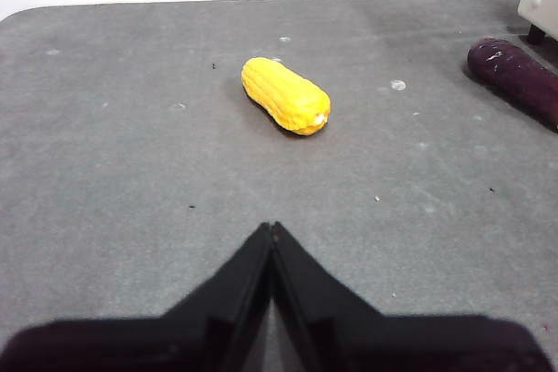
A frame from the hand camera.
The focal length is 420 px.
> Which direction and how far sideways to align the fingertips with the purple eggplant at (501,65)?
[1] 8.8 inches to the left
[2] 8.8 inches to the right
[2]
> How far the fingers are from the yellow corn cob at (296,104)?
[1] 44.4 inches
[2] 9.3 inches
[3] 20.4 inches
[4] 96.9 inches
[2]
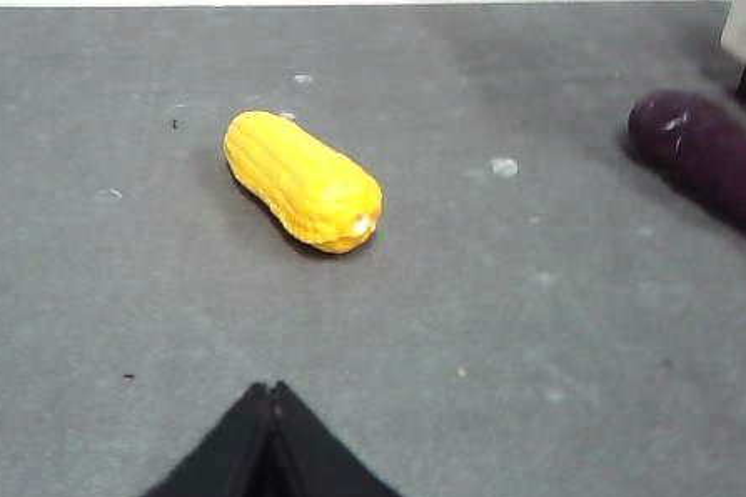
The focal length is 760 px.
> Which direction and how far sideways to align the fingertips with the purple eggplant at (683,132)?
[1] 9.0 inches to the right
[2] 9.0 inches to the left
[1]
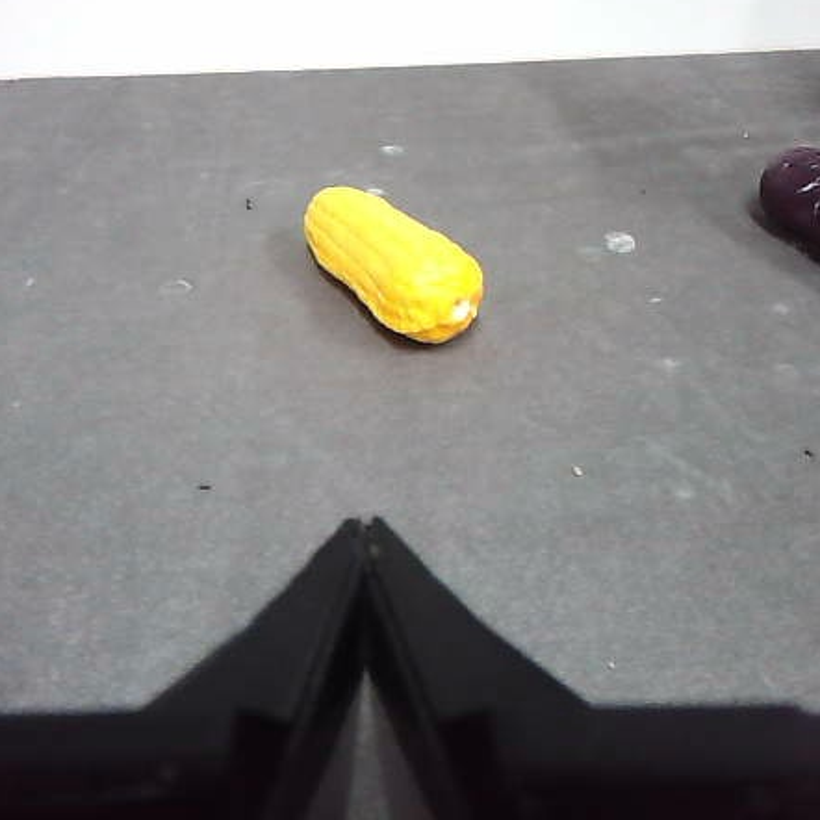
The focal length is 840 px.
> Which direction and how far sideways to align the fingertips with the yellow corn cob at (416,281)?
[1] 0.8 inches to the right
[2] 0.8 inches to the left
[1]
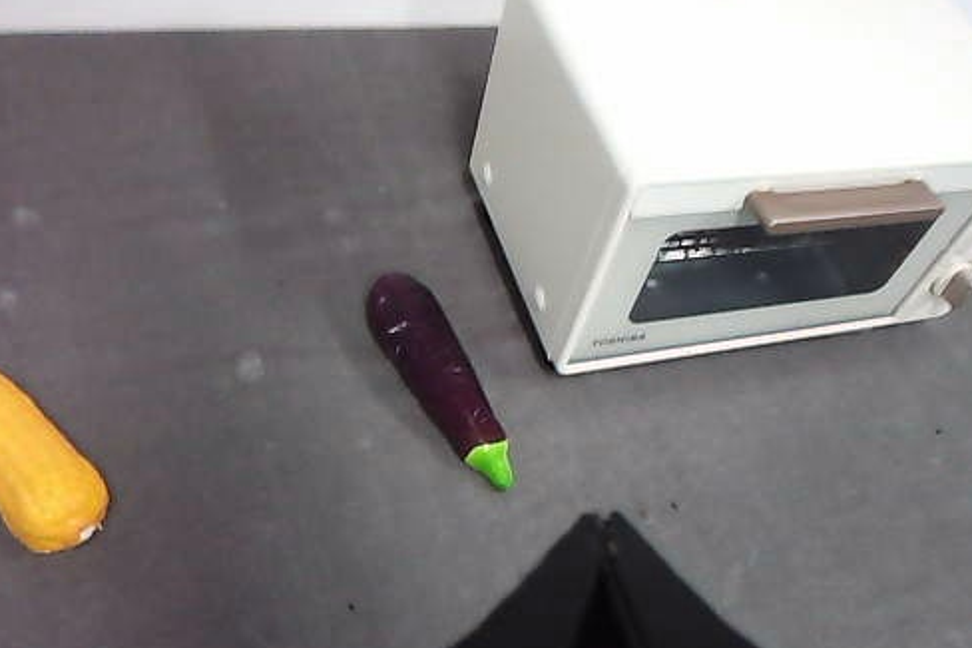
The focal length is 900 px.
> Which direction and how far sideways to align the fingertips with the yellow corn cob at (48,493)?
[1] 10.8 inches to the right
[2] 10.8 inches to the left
[2]
